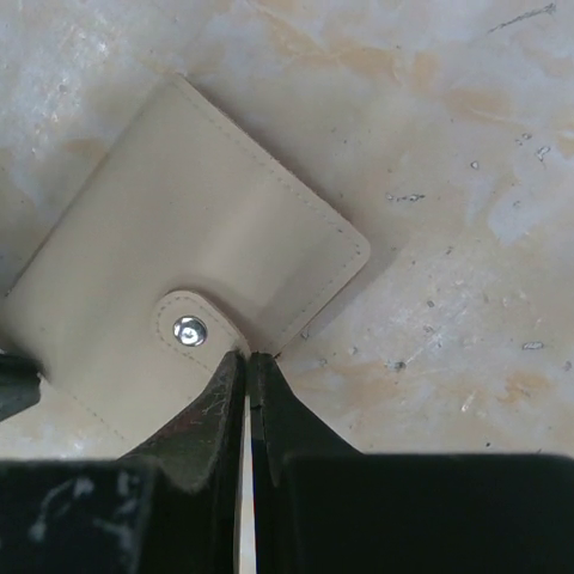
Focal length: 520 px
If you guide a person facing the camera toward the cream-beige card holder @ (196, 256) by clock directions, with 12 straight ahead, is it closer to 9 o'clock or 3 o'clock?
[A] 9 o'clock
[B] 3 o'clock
B
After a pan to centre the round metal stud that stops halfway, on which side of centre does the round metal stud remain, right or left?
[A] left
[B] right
A
